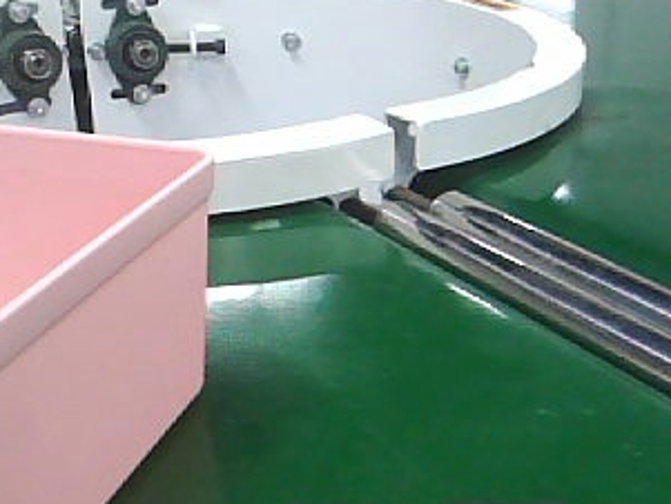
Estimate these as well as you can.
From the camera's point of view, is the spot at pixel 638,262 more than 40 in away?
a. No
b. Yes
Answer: a.
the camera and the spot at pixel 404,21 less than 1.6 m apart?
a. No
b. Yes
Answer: b.
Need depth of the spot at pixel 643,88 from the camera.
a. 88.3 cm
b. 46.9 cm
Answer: a.
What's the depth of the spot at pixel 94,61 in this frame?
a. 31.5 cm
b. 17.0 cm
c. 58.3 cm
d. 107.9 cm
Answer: d.
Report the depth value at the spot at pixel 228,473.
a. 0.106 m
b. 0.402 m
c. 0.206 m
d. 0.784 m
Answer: b.
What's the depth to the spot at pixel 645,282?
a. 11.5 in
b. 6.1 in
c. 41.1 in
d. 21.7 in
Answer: d.
